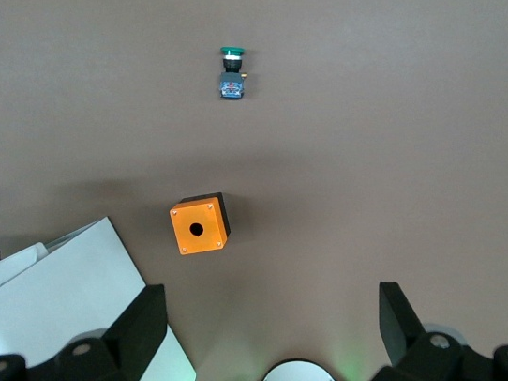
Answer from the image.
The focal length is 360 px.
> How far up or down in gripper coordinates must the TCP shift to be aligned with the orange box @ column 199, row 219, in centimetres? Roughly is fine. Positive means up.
-9
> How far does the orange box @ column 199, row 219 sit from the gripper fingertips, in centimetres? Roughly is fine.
44
